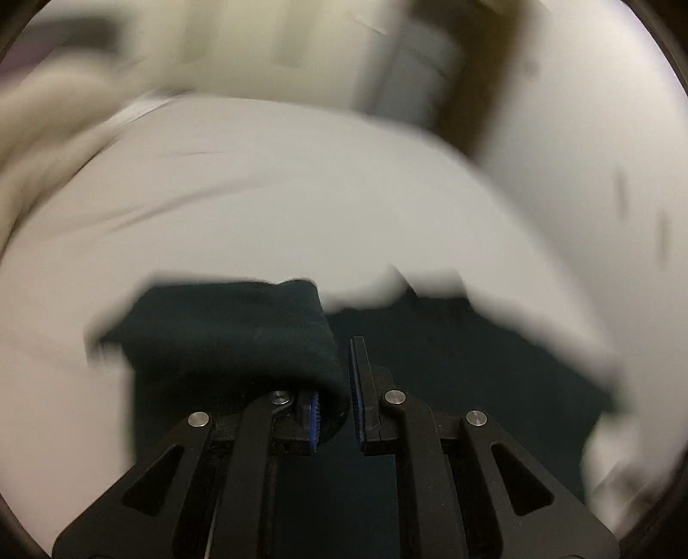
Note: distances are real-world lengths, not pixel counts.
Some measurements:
distance between pixel <491, 87> and pixel <221, 205> = 98 inches
pixel <502, 136> distance from pixel <466, 197> = 65 inches
3D distance between pixel <529, 174> and pixel <373, 333> = 72 inches
depth gap pixel <502, 136> vs pixel <373, 333> = 53 inches
pixel <529, 174>-pixel <466, 197> closer to camera = pixel <466, 197>
